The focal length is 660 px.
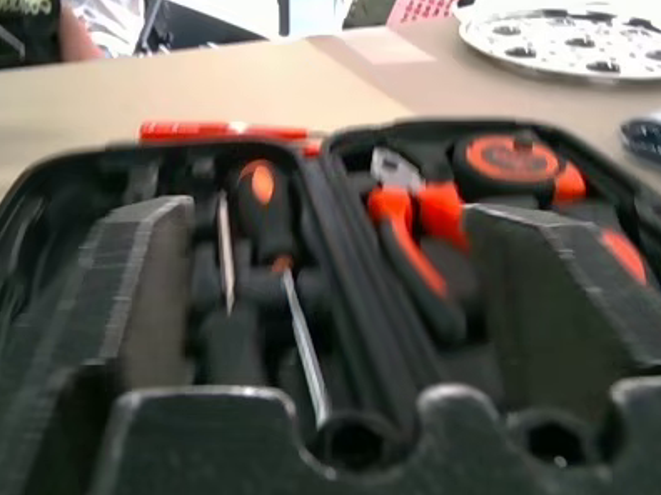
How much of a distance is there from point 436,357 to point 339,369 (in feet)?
0.108

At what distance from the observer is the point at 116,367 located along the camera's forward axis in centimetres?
7.5

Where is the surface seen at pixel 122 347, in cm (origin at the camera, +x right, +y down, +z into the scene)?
(-2.4, 1.1, 7.5)

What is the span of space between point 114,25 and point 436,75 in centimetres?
100.7

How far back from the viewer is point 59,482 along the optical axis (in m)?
0.069

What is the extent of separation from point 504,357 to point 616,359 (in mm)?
30

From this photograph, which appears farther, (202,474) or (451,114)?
(451,114)

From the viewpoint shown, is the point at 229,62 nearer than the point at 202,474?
No

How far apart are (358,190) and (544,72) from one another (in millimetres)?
294

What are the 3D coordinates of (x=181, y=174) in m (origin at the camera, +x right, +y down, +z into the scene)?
(-0.078, -0.039, 0.340)

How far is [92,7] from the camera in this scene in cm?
127.7

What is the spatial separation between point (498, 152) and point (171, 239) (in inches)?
11.02

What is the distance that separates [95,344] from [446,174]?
282 millimetres

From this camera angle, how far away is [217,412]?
6.1 cm

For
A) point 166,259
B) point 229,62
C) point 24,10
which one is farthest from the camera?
point 24,10

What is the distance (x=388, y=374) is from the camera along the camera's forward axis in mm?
214

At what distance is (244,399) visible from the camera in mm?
63

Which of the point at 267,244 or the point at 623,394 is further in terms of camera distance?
the point at 267,244

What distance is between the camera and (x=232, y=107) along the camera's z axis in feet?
1.588

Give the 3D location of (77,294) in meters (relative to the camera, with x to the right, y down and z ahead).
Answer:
(-0.029, 0.005, 0.075)

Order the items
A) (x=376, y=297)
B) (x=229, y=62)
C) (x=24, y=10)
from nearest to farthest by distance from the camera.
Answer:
(x=376, y=297), (x=229, y=62), (x=24, y=10)

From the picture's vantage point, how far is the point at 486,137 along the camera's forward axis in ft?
1.200

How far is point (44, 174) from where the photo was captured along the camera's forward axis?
0.319 metres
